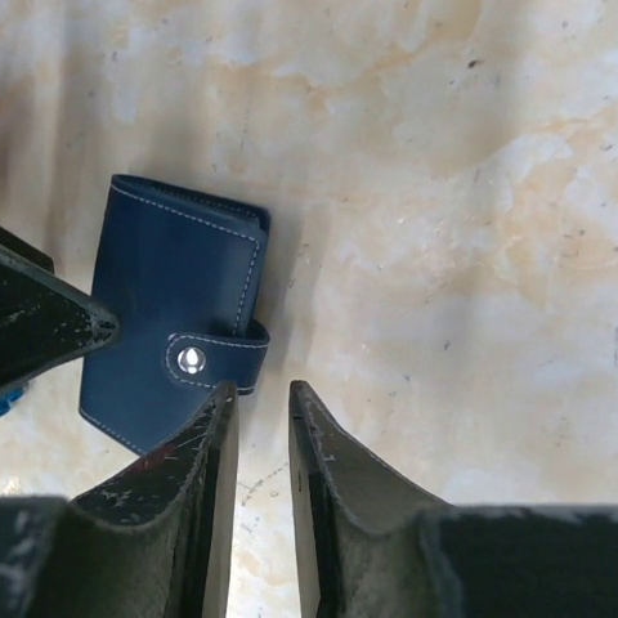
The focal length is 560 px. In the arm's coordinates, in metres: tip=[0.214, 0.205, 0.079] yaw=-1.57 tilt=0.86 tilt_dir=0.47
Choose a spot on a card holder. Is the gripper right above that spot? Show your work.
Card holder: pixel (177, 276)
Going straight down, the gripper lands at: (348, 348)
Gap right in the picture ≈ -0.059 m
Gap up in the picture ≈ 0.026 m
Picture right, in the arm's axes = (cos(yaw), sin(yaw)) = (cos(-1.57), sin(-1.57)) = (0.001, -1.000)
Picture up, in the arm's axes = (-sin(yaw), cos(yaw)) = (1.000, 0.001)
Move = gap right * picture right + gap up * picture up = -0.059 * (0.001, -1.000) + 0.026 * (1.000, 0.001) = (0.026, 0.059) m
Target = tip + move = (0.214, 0.205) + (0.026, 0.059) = (0.240, 0.264) m
Distance to move = sqrt(0.026^2 + 0.059^2) = 0.064 m
Lined up (within 0.02 m)? 0.064 >= 0.02, so no
